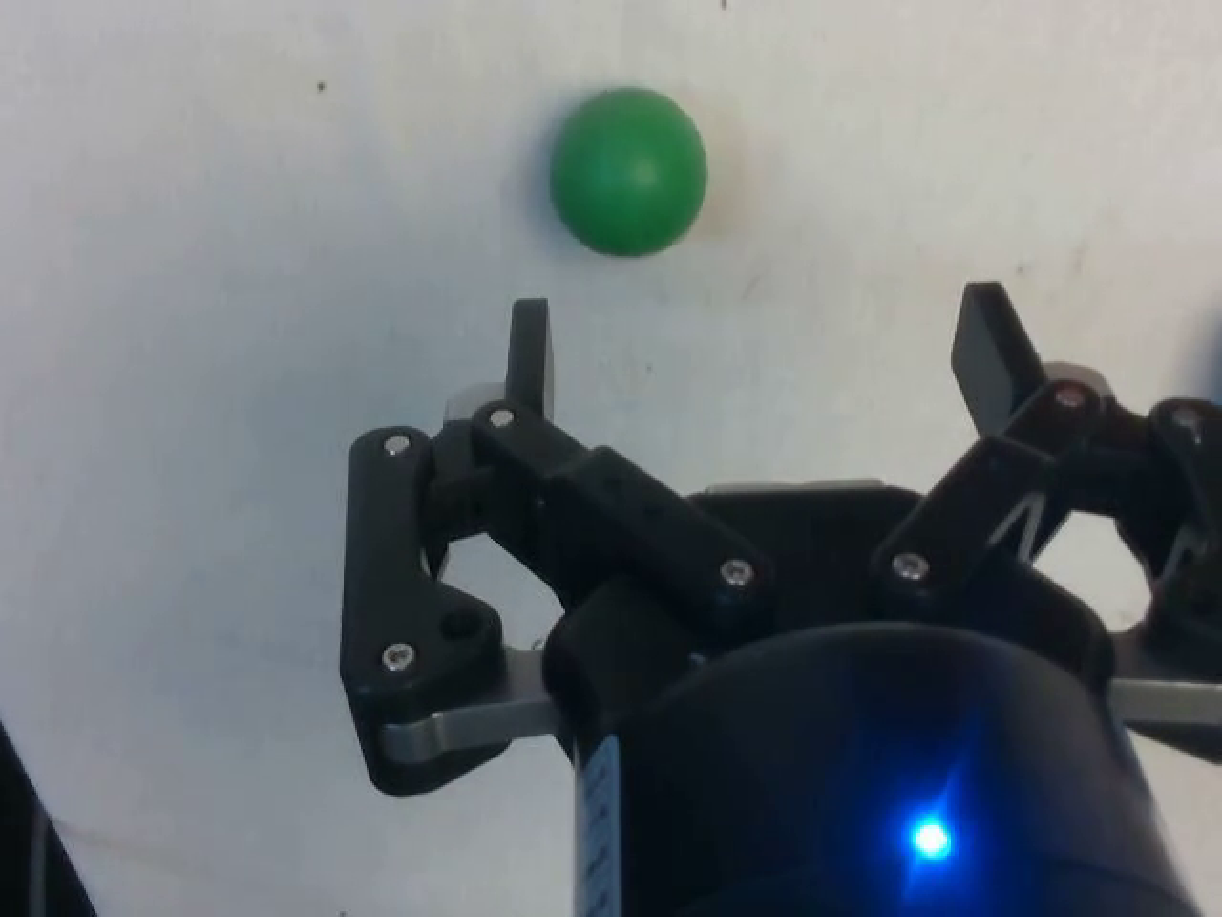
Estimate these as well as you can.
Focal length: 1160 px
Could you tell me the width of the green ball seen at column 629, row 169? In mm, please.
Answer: The width across the green ball seen at column 629, row 169 works out to 42 mm.
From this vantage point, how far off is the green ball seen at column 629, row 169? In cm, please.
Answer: The camera is separated from the green ball seen at column 629, row 169 by 30 cm.
